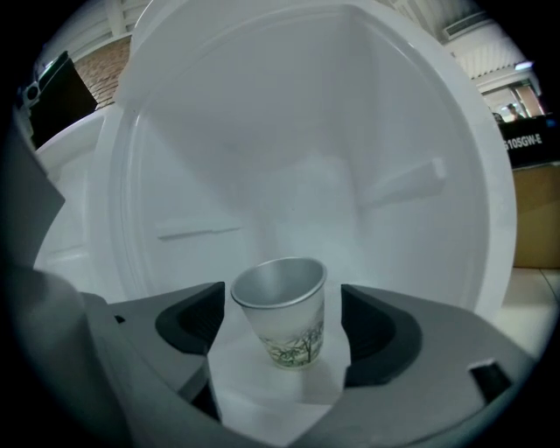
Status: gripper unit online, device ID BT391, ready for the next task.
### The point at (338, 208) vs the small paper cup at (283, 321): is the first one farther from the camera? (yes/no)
Yes.

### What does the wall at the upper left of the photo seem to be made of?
Brick

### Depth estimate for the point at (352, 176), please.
19.0 cm.

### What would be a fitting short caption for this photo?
A gripper around a patterned paper cup

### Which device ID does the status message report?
The status message reports device ID BT391.

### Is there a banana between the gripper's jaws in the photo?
No, there isn't.

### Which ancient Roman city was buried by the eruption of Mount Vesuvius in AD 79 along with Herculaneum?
Pompeii

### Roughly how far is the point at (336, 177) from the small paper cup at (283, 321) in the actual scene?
Roughly 20.6 cm in a straight line.

